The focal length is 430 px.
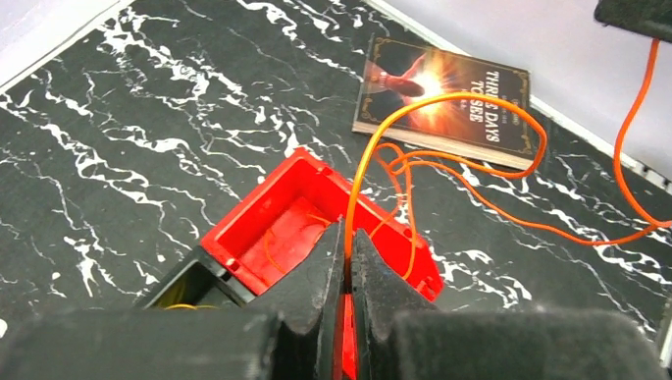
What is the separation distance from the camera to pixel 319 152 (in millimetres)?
468

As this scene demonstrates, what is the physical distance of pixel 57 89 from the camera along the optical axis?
0.467m

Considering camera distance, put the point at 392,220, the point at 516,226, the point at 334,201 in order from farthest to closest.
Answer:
the point at 516,226, the point at 334,201, the point at 392,220

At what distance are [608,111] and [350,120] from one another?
32.5cm

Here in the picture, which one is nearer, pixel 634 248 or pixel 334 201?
pixel 334 201

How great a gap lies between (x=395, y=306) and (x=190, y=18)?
1.760 ft

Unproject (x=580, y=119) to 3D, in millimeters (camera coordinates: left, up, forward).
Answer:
(-313, 90, 525)

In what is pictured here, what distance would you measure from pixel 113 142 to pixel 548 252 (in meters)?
0.476

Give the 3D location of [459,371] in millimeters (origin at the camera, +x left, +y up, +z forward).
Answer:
(-9, -13, 31)

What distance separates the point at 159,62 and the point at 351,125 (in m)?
0.234

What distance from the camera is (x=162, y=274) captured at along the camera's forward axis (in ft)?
1.317

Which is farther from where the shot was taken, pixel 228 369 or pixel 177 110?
pixel 177 110

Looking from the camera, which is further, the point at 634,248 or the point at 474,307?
the point at 634,248

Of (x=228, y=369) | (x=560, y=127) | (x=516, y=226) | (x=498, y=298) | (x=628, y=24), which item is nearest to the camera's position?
(x=228, y=369)

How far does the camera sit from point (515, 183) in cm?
47.8

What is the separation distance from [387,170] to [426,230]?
77mm

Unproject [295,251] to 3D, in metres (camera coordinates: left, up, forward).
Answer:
(0.039, -0.060, 0.418)

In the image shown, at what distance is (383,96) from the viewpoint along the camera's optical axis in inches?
19.22

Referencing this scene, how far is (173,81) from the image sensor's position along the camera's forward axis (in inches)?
19.07

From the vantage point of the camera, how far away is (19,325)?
374 mm

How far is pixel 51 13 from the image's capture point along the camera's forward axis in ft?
1.572

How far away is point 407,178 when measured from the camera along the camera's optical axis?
0.462 metres

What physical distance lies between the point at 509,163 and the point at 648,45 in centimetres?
18.6
